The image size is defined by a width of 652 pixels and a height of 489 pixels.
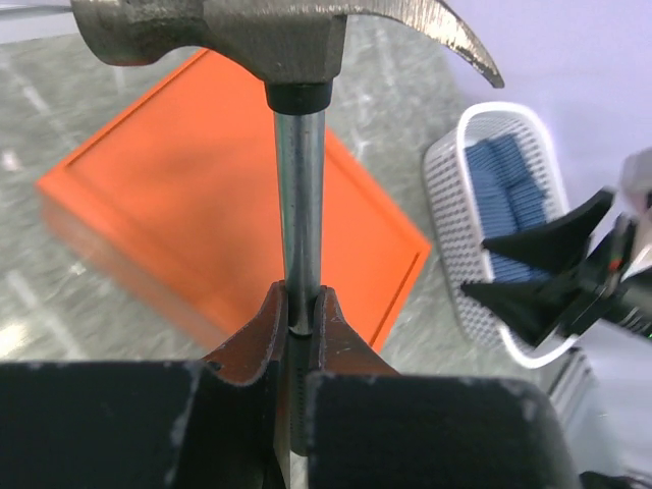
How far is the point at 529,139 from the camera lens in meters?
0.621

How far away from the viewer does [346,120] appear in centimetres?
50.7

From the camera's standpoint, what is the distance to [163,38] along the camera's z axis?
8.0cm

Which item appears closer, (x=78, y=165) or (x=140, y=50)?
(x=140, y=50)

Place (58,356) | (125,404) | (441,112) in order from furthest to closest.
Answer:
1. (441,112)
2. (58,356)
3. (125,404)

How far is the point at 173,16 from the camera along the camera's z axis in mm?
77

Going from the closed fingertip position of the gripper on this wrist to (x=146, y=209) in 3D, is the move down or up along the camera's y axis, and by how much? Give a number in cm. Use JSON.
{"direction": "up", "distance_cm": 3.9}

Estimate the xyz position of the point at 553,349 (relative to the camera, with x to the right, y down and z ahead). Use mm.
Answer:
(315, 141, 543)

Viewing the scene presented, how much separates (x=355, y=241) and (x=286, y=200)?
0.639 feet

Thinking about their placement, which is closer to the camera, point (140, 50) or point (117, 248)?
point (140, 50)

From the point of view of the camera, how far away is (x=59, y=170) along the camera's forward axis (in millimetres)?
200

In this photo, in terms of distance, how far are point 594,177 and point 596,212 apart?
0.347 meters

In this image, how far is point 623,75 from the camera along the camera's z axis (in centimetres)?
52.0

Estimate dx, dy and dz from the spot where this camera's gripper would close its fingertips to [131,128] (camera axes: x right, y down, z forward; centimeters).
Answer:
(-10.2, -8.4, 7.3)

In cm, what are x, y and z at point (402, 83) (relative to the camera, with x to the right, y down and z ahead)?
(11.4, -23.8, 57.7)

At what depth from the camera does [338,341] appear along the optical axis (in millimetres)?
90

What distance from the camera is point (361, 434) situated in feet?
0.099

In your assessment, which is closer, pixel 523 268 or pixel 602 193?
pixel 602 193

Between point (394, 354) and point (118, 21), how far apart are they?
1.557 feet

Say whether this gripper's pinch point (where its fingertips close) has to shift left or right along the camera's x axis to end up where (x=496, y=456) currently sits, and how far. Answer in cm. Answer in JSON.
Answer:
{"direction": "right", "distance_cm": 1.9}

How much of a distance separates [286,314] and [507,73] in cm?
65.8

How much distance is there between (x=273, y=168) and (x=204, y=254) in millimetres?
76

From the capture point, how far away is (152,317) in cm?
35.1

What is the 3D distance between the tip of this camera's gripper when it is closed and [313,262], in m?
0.029

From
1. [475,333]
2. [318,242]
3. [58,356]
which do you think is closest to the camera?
[318,242]

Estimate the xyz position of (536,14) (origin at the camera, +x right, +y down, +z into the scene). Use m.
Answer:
(0.299, -0.328, 0.557)

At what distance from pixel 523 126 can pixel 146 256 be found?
59.6 centimetres
